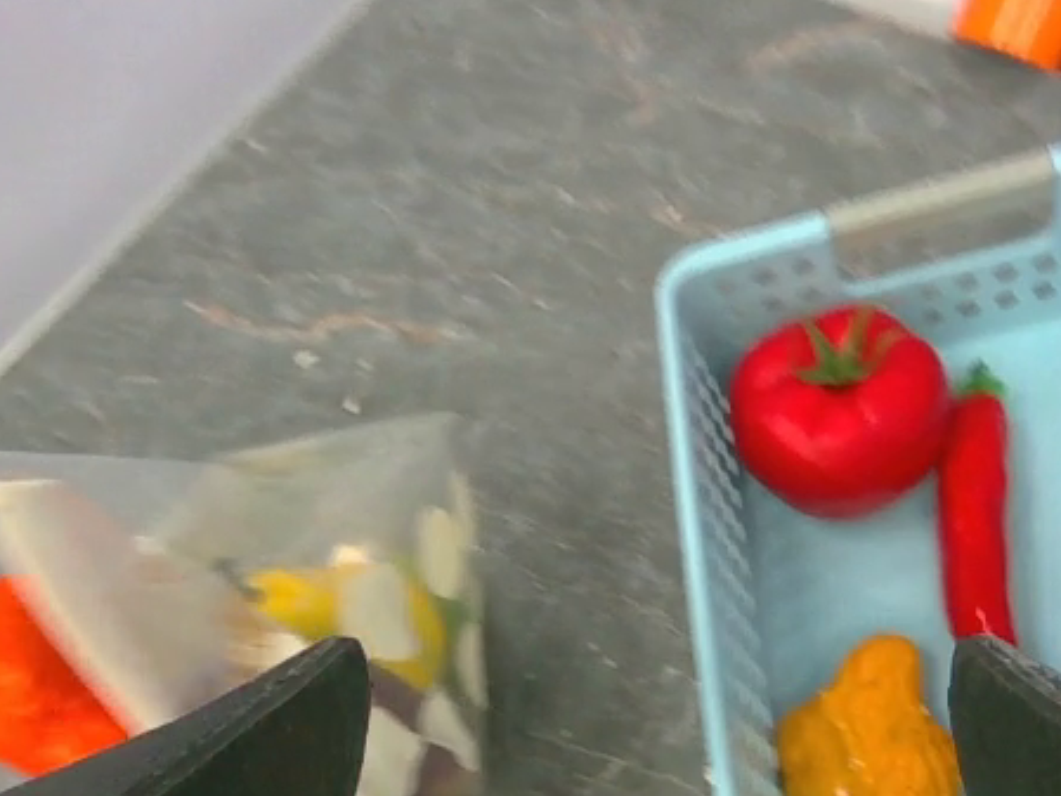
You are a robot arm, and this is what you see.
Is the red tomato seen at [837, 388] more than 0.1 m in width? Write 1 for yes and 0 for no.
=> 0
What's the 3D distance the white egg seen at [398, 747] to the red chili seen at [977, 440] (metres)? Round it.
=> Approximately 0.23 m.
